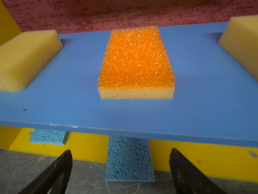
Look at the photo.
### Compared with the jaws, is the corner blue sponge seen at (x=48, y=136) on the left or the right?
Left

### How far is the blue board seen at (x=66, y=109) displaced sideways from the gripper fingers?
Left 5.1 centimeters

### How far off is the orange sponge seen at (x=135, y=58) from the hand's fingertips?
9.0 centimeters

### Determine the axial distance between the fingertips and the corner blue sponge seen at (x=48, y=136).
10.3 centimeters

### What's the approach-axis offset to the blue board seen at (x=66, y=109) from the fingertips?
3.0 centimeters

